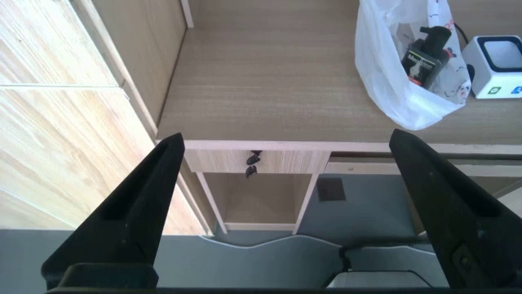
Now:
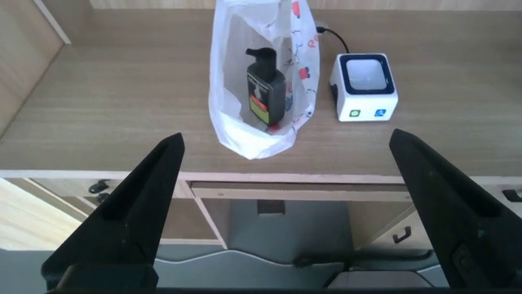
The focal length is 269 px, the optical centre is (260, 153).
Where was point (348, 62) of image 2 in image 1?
[486, 43]
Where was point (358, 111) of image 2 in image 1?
[498, 88]
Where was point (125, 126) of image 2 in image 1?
[277, 102]
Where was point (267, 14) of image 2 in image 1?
[392, 0]
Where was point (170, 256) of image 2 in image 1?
[242, 241]
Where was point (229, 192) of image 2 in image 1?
[361, 166]
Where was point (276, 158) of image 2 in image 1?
[428, 130]
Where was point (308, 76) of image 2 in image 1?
[454, 55]
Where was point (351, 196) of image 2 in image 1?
[473, 171]
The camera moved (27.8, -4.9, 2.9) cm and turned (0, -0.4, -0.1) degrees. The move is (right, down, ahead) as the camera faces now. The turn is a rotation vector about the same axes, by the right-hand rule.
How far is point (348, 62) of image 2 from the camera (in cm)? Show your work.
Same point in image 1: (486, 43)
Lens distortion: small
Corrected for the turn = (486, 43) rotated by (0, 0.4, 0.1) degrees = (489, 43)
Disparity in x = 489 - 348 = 141 px
Pixels from centre = 489 - 260 = 229 px
Depth = (focal length · move right - pixels from centre · move ahead) / disparity = (269 · 27.8 - 229 · 2.9) / 141 = (7478.2 - 664.1) / 141 = 6814.1 / 141 = 48.3 cm
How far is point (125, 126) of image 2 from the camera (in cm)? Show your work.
Same point in image 1: (277, 102)
Lens distortion: small
Corrected for the turn = (277, 102) rotated by (0, 0.4, 0.1) degrees = (279, 102)
Disparity in x = 279 - 125 = 154 px
Pixels from centre = 279 - 260 = 19 px
Depth = (focal length · move right - pixels from centre · move ahead) / disparity = (269 · 27.8 - 19 · 2.9) / 154 = (7478.2 - 55.1) / 154 = 7423.1 / 154 = 48.2 cm
